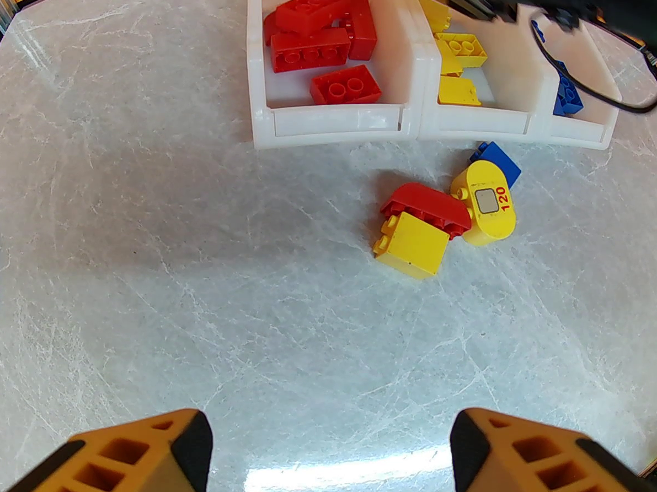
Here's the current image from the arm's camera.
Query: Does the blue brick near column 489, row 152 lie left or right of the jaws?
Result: Looks like right.
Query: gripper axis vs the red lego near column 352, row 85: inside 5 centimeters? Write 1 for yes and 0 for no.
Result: 0
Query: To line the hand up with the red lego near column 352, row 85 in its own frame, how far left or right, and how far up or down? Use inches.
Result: It's 1.6 inches right and 2.6 inches up in the gripper's frame.
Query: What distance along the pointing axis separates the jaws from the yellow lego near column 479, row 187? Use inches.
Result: 7.2 inches more.
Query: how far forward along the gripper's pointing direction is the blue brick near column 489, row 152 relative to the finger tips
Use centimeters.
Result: That'd be 22.1 centimeters.
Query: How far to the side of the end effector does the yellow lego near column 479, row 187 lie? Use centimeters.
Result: Probably 13.2 centimeters right.
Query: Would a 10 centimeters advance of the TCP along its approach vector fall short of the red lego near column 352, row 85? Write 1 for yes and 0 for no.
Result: 1
